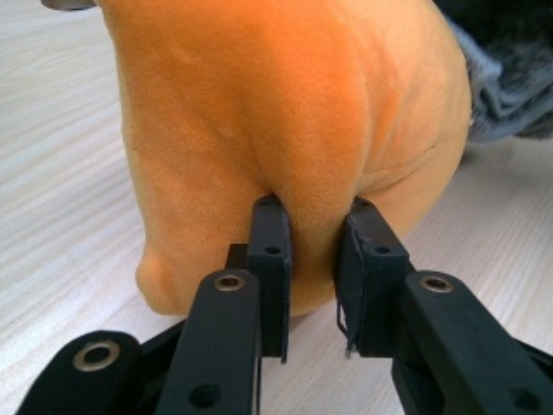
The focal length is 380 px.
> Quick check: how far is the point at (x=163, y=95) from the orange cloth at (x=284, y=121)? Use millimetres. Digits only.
29
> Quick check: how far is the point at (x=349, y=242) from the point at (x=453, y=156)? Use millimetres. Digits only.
65
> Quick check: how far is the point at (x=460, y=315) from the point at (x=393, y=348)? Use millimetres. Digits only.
22
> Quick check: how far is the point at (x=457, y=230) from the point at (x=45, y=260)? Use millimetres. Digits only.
188
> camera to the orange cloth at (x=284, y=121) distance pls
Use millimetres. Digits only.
83
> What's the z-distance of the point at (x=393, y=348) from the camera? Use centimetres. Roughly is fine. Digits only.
8
